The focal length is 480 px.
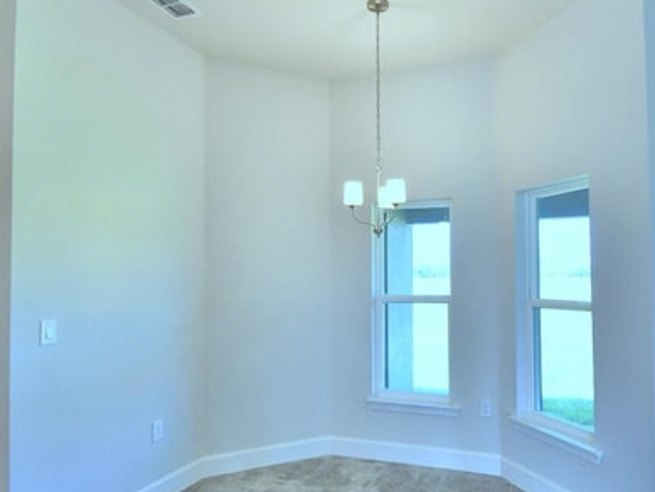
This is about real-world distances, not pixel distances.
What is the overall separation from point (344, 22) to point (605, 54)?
1.58m

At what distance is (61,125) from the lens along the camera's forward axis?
108 inches

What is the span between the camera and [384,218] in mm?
3858

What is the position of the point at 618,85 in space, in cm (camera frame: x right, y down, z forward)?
(158, -87, 247)

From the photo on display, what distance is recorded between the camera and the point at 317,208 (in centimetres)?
398

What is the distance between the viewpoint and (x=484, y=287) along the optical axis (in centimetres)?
344

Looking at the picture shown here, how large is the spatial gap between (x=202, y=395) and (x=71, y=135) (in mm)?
1929

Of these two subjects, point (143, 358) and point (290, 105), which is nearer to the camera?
point (143, 358)

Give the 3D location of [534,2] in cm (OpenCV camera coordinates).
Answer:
(124, -144, 279)

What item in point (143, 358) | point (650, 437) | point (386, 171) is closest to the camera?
point (650, 437)

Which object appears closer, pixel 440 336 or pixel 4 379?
pixel 4 379

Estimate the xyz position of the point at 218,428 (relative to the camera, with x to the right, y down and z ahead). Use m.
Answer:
(-0.79, 1.36, 3.67)

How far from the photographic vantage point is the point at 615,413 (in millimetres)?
2454

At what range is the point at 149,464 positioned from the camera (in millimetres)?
3200

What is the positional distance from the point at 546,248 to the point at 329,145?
6.25 feet

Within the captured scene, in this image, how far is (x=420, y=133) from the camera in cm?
373

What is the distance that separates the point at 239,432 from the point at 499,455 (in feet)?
6.35

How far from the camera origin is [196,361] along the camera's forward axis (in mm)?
3611

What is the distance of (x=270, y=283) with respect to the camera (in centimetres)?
383

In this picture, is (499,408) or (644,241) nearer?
(644,241)

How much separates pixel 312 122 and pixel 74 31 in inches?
66.9

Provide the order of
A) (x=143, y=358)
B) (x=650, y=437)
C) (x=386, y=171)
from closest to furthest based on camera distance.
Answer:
(x=650, y=437)
(x=143, y=358)
(x=386, y=171)

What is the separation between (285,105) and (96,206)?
1.66m
